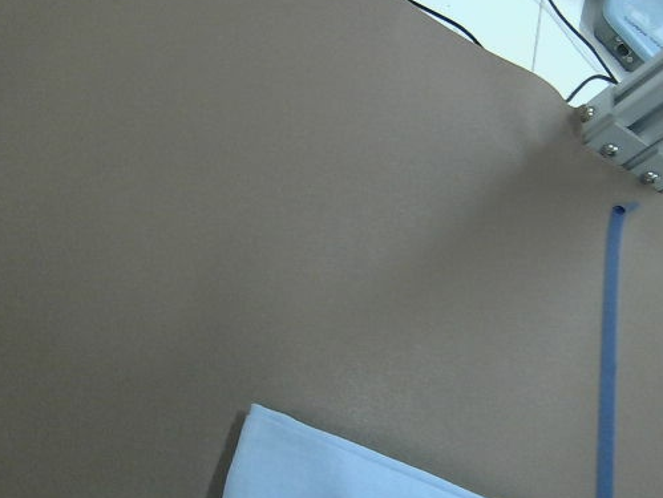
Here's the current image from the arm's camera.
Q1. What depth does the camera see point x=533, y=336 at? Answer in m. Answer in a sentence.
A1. The distance between the lens and point x=533, y=336 is 0.285 metres.

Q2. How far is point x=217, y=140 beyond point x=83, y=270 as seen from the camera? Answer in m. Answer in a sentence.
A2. Relative to point x=83, y=270, point x=217, y=140 is further back by 0.048 metres.

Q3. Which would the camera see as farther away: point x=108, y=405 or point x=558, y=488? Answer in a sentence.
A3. Of point x=108, y=405 and point x=558, y=488, the camera is farther from point x=558, y=488.

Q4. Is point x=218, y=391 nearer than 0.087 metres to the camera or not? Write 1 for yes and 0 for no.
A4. 0

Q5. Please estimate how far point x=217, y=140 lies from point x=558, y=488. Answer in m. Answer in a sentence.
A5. The distance of point x=217, y=140 from point x=558, y=488 is about 0.201 metres.

